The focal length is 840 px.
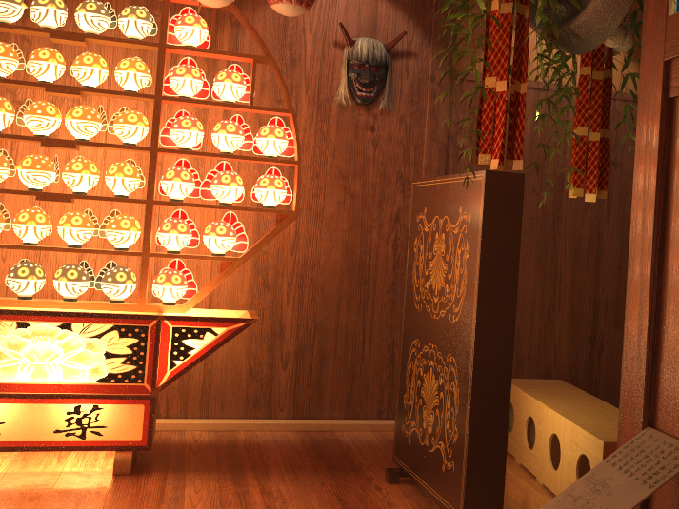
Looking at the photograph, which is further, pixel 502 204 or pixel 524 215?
pixel 524 215

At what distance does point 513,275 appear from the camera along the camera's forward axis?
9.36ft

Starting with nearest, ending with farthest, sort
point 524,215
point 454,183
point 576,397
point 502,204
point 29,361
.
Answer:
point 502,204
point 454,183
point 29,361
point 576,397
point 524,215

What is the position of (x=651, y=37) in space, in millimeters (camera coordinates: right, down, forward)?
(829, -579, 2138)

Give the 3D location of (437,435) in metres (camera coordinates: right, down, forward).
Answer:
(0.36, 0.67, 3.12)

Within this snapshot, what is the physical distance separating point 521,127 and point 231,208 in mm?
1357

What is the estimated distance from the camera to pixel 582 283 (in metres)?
4.65

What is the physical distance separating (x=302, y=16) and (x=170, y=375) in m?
1.94

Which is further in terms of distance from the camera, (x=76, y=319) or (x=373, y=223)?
(x=373, y=223)

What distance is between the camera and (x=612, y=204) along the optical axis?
184 inches

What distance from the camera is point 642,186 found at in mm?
2152

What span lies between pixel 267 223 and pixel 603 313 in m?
1.95

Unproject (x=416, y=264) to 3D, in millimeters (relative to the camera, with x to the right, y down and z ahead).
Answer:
(317, 40, 3464)

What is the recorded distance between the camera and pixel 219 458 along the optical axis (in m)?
3.77

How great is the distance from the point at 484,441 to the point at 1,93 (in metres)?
2.79

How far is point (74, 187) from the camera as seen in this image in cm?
363

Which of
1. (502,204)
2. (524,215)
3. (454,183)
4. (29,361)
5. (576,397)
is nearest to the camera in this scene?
(502,204)

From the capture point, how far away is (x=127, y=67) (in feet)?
11.8

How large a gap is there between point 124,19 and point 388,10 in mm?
1432

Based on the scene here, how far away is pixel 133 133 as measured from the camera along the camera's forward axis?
3.63 metres

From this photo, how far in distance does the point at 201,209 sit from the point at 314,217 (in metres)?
0.56

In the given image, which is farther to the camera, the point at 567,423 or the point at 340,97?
the point at 340,97

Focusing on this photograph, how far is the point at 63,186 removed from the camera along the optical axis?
4.20 meters
